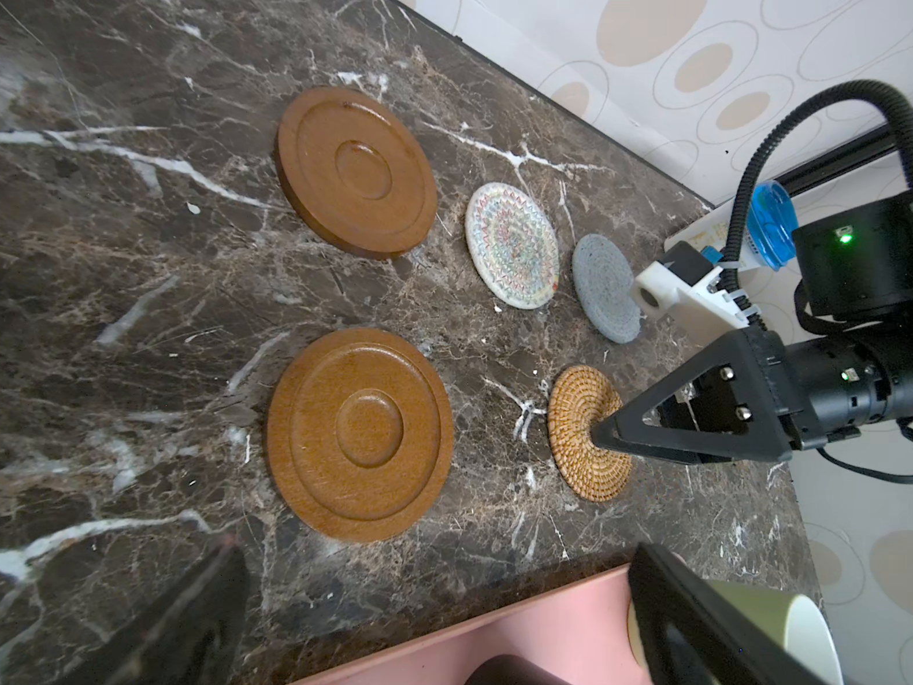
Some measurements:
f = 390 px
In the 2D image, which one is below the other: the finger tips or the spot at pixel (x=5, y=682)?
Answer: The spot at pixel (x=5, y=682).
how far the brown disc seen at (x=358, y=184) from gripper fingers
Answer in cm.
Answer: 22.6 centimeters.
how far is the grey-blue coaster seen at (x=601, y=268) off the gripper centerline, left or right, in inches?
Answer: Right by 6.6 inches.
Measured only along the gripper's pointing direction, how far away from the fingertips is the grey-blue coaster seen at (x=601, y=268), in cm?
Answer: 32.1 centimeters.
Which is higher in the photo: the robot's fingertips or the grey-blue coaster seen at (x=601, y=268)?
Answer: The grey-blue coaster seen at (x=601, y=268).
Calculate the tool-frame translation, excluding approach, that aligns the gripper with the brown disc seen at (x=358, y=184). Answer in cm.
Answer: Left by 5.0 centimeters, then up by 6.3 centimeters.
